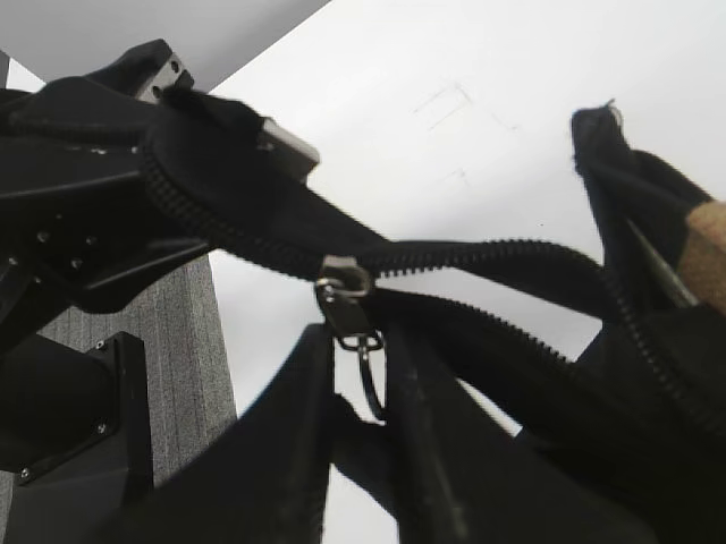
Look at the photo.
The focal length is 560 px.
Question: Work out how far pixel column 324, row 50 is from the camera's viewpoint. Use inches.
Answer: I'd estimate 20 inches.

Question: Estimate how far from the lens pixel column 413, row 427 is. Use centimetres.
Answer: The camera is 8 centimetres from pixel column 413, row 427.

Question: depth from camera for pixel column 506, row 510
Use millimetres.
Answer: Around 59 millimetres.

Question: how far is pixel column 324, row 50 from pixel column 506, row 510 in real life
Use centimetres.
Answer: Best guess: 51 centimetres.

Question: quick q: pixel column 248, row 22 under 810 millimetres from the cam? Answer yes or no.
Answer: yes

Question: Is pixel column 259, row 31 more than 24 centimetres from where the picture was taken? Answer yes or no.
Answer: yes

